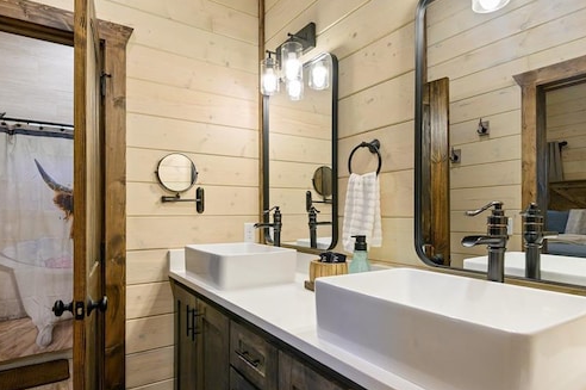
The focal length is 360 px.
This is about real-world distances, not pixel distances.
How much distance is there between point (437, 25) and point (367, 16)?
1.18ft

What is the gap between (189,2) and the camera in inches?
79.5

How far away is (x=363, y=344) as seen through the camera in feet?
2.49

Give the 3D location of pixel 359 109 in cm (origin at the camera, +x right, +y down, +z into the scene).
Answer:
(28, -36, 157)

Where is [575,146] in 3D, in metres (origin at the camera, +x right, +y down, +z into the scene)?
(0.71, -0.12, 0.95)

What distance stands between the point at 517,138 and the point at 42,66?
339 cm

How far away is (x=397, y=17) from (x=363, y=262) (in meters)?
0.92

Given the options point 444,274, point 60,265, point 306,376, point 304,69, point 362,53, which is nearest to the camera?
point 306,376

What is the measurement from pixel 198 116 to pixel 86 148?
963 millimetres

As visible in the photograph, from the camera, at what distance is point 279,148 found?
2060 mm

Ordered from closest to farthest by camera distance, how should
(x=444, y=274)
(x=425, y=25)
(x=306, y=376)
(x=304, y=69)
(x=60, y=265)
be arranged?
(x=306, y=376)
(x=444, y=274)
(x=425, y=25)
(x=304, y=69)
(x=60, y=265)

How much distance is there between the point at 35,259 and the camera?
9.17 feet

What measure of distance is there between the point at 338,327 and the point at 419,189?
0.65 m

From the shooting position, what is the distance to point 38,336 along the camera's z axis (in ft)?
8.99

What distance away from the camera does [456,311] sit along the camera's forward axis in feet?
3.15

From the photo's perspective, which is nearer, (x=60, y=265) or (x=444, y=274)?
(x=444, y=274)

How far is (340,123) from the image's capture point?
1676 millimetres

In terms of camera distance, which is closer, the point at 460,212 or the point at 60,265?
the point at 460,212

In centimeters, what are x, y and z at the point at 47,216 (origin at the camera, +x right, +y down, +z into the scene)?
(-197, 17, 286)

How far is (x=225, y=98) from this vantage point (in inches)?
83.2

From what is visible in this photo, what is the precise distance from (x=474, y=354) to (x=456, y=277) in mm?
478

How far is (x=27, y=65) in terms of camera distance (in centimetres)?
290
